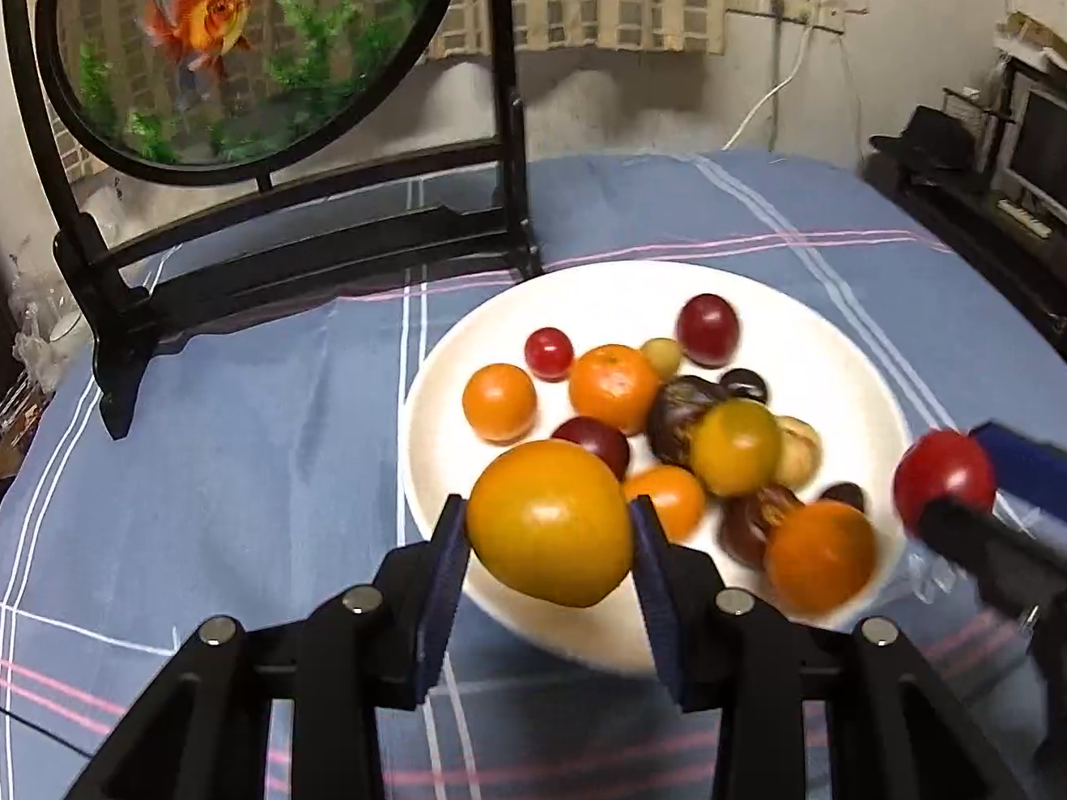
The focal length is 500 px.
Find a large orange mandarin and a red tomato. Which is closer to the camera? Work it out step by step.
Large orange mandarin: pixel (499, 401), depth ≈ 23.0 cm
Red tomato: pixel (548, 353), depth ≈ 27.0 cm
Comparison: 23.0 < 27.0
Closer: large orange mandarin
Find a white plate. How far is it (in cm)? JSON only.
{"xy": [818, 375], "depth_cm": 26.1}
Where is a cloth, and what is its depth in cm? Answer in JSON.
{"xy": [548, 785], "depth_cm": 13.8}
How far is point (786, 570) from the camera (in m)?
0.152
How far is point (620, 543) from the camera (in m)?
0.105
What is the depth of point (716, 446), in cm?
18.5
